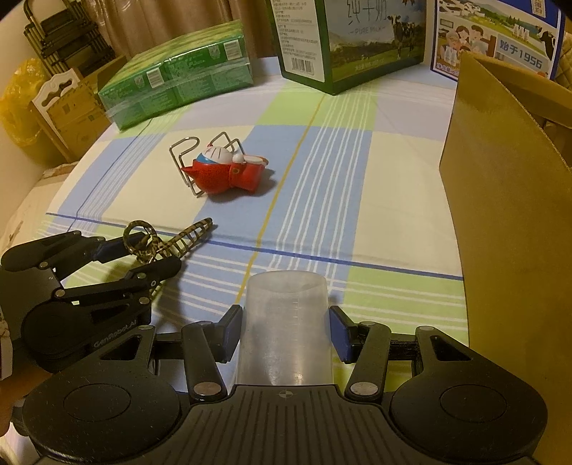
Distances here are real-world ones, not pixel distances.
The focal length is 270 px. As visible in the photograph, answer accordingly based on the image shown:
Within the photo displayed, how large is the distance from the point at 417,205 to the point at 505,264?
0.375 ft

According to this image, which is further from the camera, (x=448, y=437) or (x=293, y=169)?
(x=293, y=169)

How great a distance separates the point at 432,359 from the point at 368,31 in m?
0.410

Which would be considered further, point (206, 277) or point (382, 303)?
point (206, 277)

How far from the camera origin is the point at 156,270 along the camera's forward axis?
18.8 centimetres

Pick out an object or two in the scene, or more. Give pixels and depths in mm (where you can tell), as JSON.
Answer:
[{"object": "clear plastic measuring cup", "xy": [286, 322]}, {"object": "open cardboard box", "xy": [508, 200], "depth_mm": 105}]

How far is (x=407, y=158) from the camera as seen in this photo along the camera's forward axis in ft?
0.807

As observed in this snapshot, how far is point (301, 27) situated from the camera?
0.270 meters

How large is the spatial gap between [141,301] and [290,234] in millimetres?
125

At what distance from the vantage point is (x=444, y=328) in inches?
6.16

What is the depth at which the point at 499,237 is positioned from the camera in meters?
0.116

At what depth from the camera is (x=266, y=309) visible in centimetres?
12.6

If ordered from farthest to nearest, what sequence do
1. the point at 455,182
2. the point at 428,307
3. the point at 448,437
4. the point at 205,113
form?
the point at 205,113 → the point at 455,182 → the point at 428,307 → the point at 448,437

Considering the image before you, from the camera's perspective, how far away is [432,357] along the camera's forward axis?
0.065m

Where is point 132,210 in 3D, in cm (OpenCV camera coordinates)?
(-17.7, -4.3, 27.1)

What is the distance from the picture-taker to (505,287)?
4.19 inches

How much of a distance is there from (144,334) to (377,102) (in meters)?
0.368

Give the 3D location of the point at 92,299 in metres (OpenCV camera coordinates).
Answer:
(-0.123, 0.033, 0.135)
